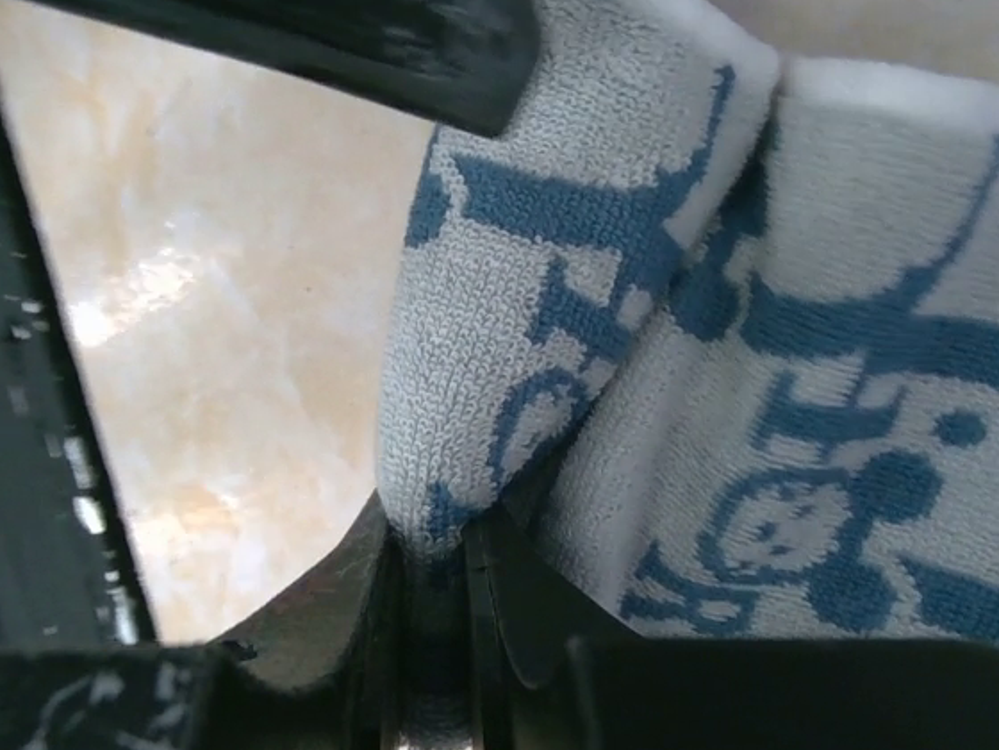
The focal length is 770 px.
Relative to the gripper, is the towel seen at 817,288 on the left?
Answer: No
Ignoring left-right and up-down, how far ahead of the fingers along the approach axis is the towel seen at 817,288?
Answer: 10 millimeters ahead.
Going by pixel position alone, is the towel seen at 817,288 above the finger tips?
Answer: Yes.
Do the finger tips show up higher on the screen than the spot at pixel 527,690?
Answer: Yes.
